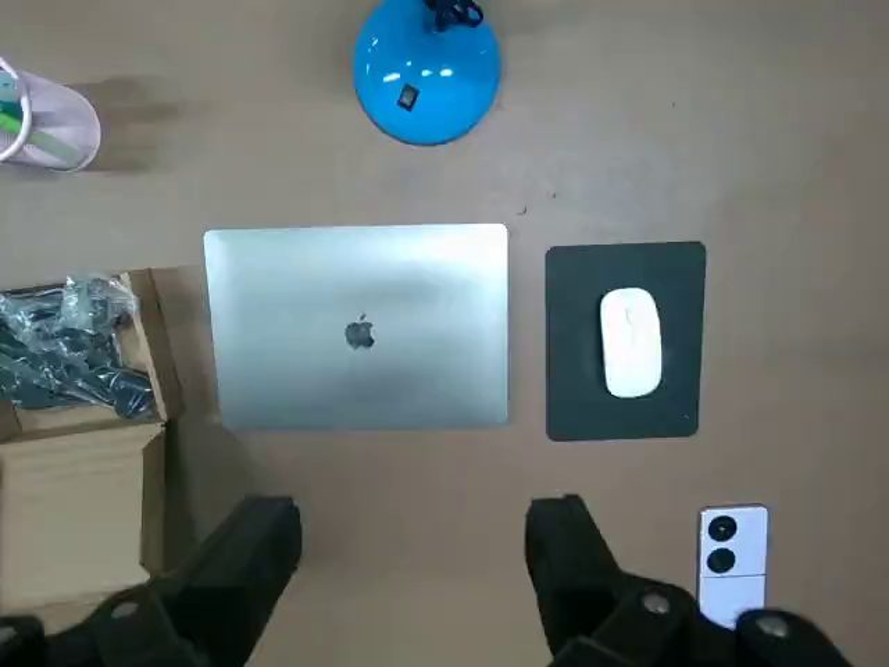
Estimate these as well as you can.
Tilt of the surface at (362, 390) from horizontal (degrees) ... 0°
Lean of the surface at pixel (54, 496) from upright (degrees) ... 65°
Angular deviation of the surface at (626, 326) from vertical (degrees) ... 82°
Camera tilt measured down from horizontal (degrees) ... 80°
